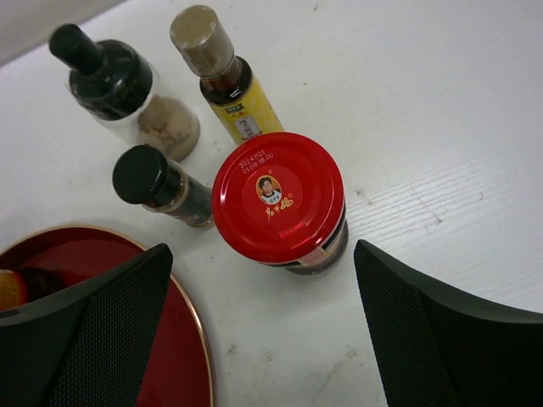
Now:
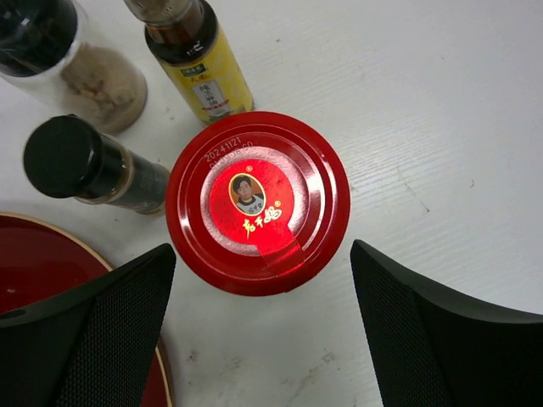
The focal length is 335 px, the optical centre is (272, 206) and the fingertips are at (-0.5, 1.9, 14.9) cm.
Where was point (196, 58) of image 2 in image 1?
[236, 100]
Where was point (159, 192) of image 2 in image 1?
[207, 207]
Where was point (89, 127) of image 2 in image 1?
[159, 153]
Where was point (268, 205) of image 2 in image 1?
[283, 197]
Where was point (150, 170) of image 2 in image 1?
[201, 189]
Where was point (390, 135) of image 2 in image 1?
[404, 156]
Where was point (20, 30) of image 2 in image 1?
[116, 88]
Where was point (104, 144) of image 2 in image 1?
[169, 166]
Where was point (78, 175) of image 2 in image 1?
[149, 187]
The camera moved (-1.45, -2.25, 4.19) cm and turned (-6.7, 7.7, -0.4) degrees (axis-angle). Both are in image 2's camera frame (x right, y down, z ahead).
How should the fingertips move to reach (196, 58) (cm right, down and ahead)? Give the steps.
Same point in image 1: (236, 100)
Lens distortion: small
Without the rotation = (236, 100) rotated by (6.7, -7.7, 0.4) degrees = (188, 51)
Disparity in x = 188 − 196 = -8 px, too small to triangulate
Depth by eye ≈ 16.2 cm
Right of the camera = (x − centre x) × depth ÷ focal length = (196 − 272) × 16.2 ÷ 335 = -3.7 cm
Down from the camera = (y − centre y) × depth ÷ focal length = (58 − 206) × 16.2 ÷ 335 = -7.2 cm
From the fingertips = (right, down, depth) − fingertips = (-3.7, -7.2, 16.2) − (-0.5, 1.9, 14.9) = (-3.2, -9.1, 1.3) cm
Would the fingertips close on that exact spot? no
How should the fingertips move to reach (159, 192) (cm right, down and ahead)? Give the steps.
Same point in image 1: (207, 207)
Lens distortion: small
Without the rotation = (207, 207) rotated by (6.7, -7.7, 0.4) degrees = (158, 166)
Disparity in y = 166 − 192 = -26 px
Pixels from centre = 166 − 206 = -40 px
Depth = (focal length × move down − pixels from centre × move ahead) ÷ disparity = (335 × (-2.25) − (-40) × 4.19) ÷ (-26) = (-753.75 − (-167.6)) ÷ (-26) = -586.15 ÷ (-26) = 22.5 cm
Right of the camera = (x − centre x) × depth ÷ focal length = (159 − 272) × 22.5 ÷ 335 = -7.6 cm
Down from the camera = (y − centre y) × depth ÷ focal length = (192 − 206) × 22.5 ÷ 335 = -0.9 cm
From the fingertips = (right, down, depth) − fingertips = (-7.6, -0.9, 22.5) − (-0.5, 1.9, 14.9) = (-7.1, -2.8, 7.6) cm
Would the fingertips close on that exact spot? no
